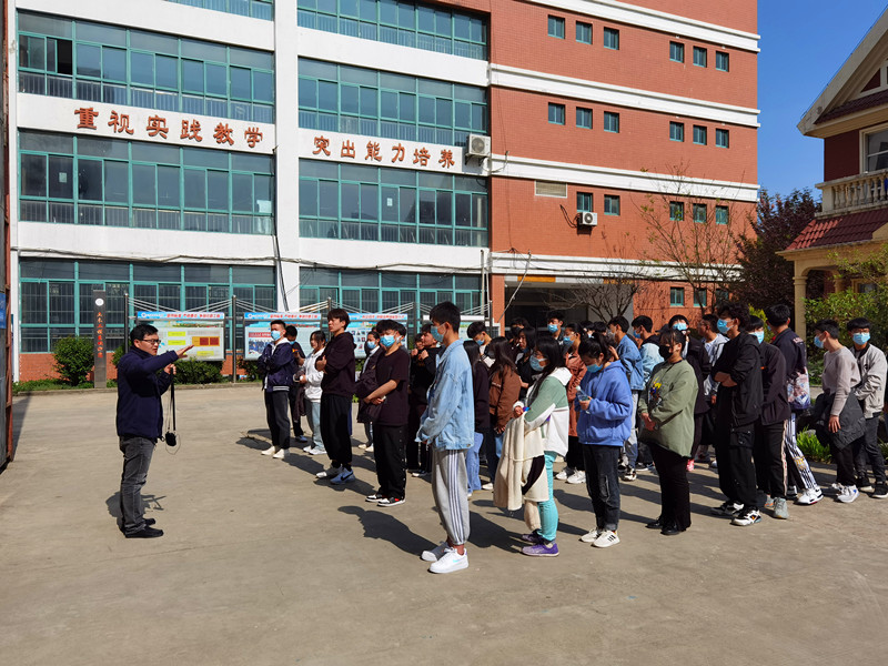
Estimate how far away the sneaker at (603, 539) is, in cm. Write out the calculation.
Edge pixels: (591, 543), (620, 540)
Actual size across the line of sight ~ 21.3 cm
Size in the image = sqrt((620 - 591)**2 + (543 - 540)**2) = 29 px
Focal length ~ 690 px
Depth = focal length * actual size / size in the image = 690 * 21.3 / 29 = 506.8 cm
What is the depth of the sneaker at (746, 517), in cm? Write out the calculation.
Edge pixels: (732, 519), (761, 519)
Actual size across the line of sight ~ 24.5 cm
Size in the image = 761 - 732 = 29 px
Depth = focal length * actual size / size in the image = 690 * 24.5 / 29 = 582.9 cm
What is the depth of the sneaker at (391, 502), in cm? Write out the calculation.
Edge pixels: (377, 502), (404, 502)
Actual size across the line of sight ~ 25.7 cm
Size in the image = 404 - 377 = 27 px
Depth = focal length * actual size / size in the image = 690 * 25.7 / 27 = 656.8 cm
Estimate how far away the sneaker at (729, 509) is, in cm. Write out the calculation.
Edge pixels: (712, 508), (739, 512)
Actual size across the line of sight ~ 24.0 cm
Size in the image = sqrt((739 - 712)**2 + (512 - 508)**2) = 27 px
Depth = focal length * actual size / size in the image = 690 * 24.0 / 27 = 613.3 cm
